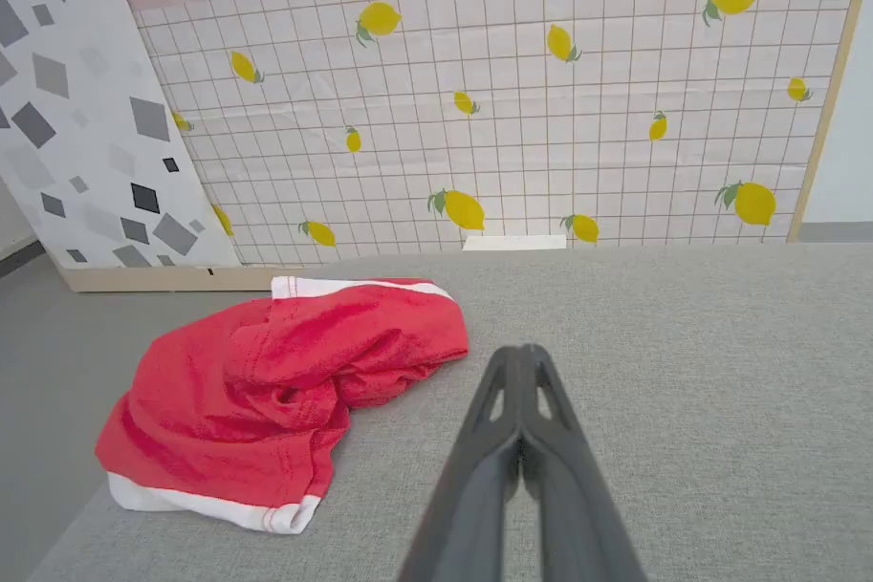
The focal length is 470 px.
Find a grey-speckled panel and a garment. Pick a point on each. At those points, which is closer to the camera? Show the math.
Grey-speckled panel: pixel (54, 123), depth ≈ 94.3 cm
Garment: pixel (275, 392), depth ≈ 27.2 cm
Compare the depths: 27.2 < 94.3
Closer to the camera: garment
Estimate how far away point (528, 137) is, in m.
0.882
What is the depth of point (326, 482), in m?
0.263
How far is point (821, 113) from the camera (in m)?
0.800
